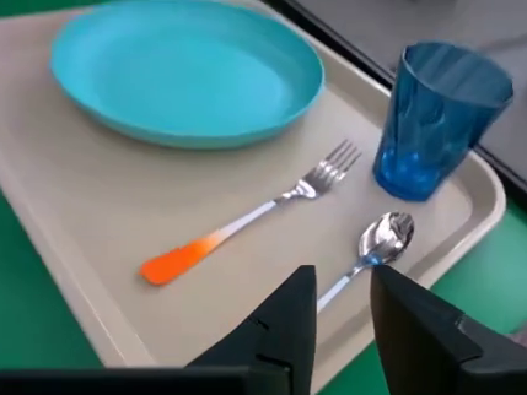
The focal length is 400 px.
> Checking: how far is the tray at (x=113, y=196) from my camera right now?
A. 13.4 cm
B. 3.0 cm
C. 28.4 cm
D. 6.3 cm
C
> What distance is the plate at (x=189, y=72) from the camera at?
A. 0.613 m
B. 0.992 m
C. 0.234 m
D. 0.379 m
D
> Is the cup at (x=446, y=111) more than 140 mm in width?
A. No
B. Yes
A
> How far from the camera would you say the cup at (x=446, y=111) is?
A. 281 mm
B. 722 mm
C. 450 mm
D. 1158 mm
A
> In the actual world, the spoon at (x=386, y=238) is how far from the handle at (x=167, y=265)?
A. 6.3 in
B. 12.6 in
A
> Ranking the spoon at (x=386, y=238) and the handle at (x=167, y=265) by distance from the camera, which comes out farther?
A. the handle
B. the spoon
B
